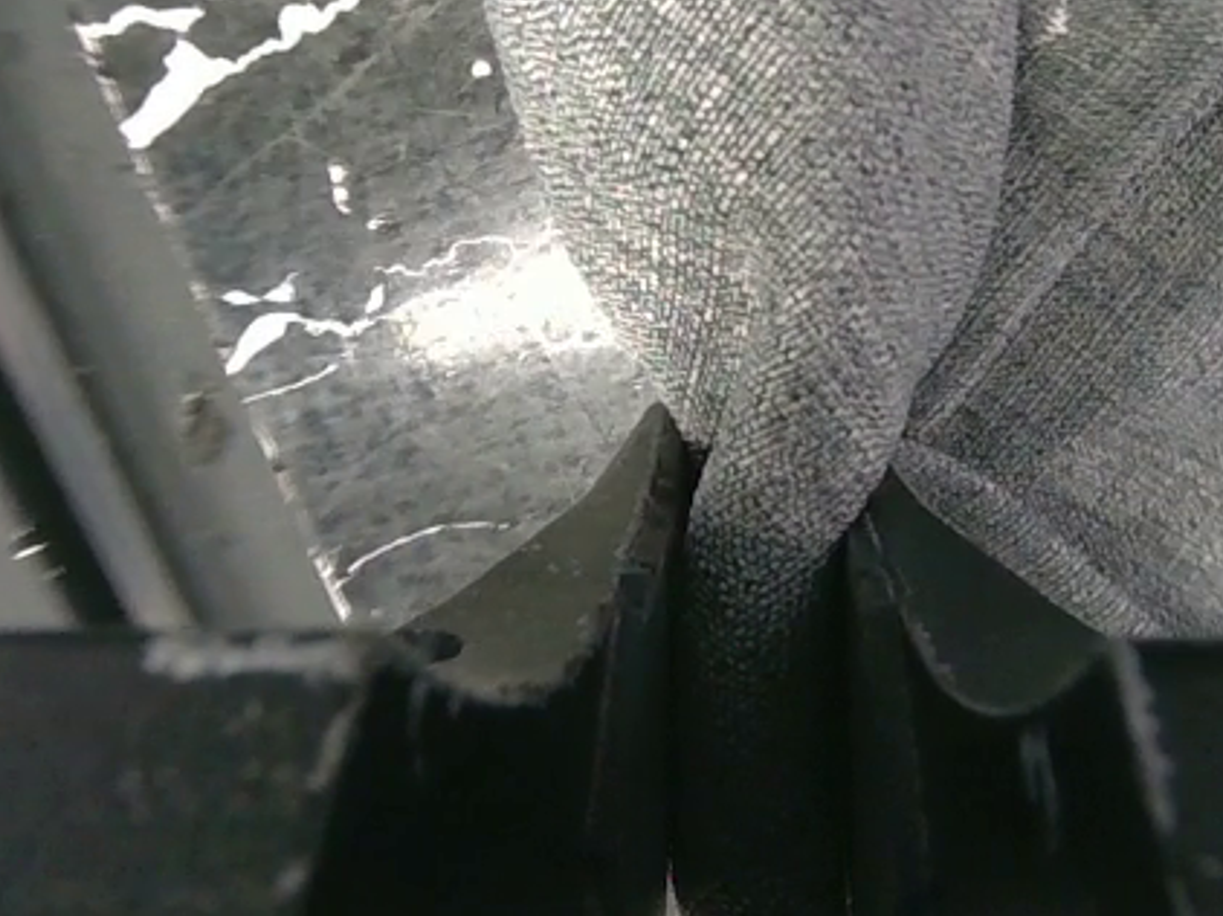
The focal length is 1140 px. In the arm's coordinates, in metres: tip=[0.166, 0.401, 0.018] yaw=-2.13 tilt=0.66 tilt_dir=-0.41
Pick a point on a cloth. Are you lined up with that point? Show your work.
Cloth: pixel (1117, 117)
Going straight down, the gripper lands at: (757, 438)
Gap right in the image: about 0.044 m
Gap up in the image: about 0.042 m
Image right, in the arm's axes = (cos(yaw), sin(yaw)) = (cos(-2.13), sin(-2.13)) = (-0.531, -0.848)
Image up, in the arm's axes = (-sin(yaw), cos(yaw)) = (0.848, -0.531)
Move = gap right * image right + gap up * image up = 0.044 * (-0.531, -0.848) + 0.042 * (0.848, -0.531) = (0.012, -0.060) m
Target = tip + move = (0.166, 0.401) + (0.012, -0.060) = (0.178, 0.341) m
Length of the move = sqrt(0.012^2 + (-0.060)^2) = 0.061 m
Lined up (within 0.02 m)? 0.061 >= 0.02, so no
